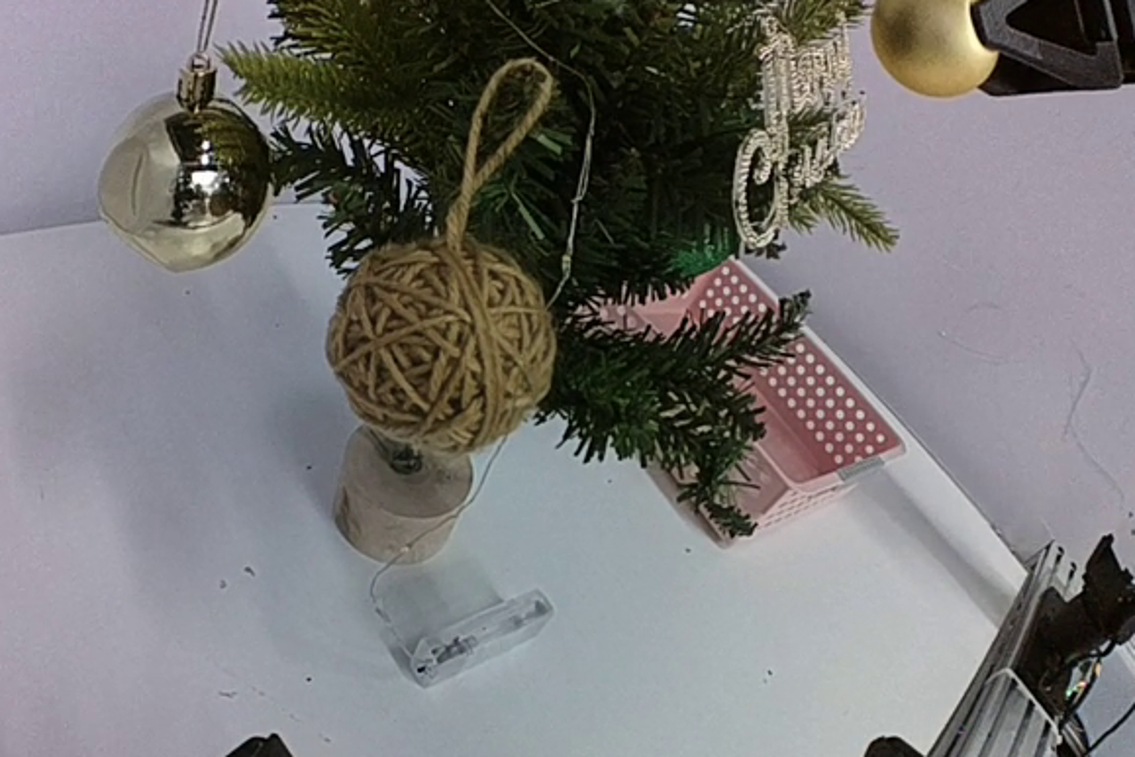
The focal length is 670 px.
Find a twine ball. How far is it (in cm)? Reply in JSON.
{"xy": [438, 334], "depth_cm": 13.9}
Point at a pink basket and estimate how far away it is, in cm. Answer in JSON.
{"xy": [826, 438], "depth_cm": 61.5}
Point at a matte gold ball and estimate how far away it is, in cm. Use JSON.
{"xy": [926, 42], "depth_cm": 20.9}
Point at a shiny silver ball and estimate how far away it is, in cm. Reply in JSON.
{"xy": [187, 173], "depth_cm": 15.5}
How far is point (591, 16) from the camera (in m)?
0.14
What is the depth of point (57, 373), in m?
0.34
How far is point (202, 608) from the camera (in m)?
0.30
